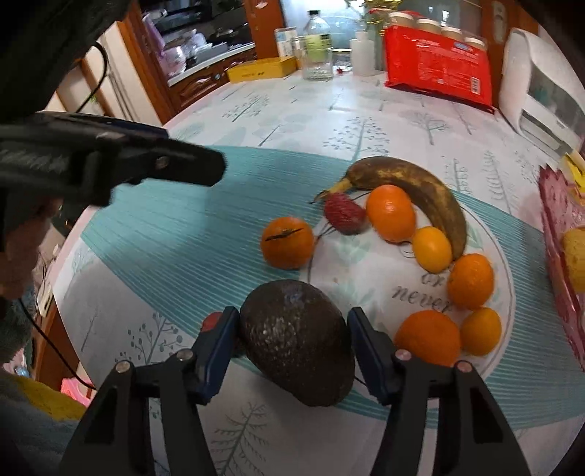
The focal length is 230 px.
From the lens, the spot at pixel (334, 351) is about 4 in away.
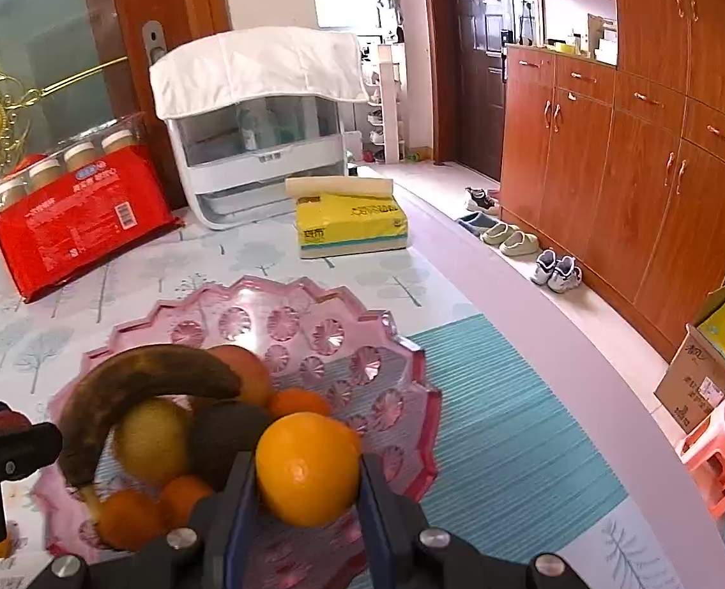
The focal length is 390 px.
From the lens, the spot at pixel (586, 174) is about 61 in away.
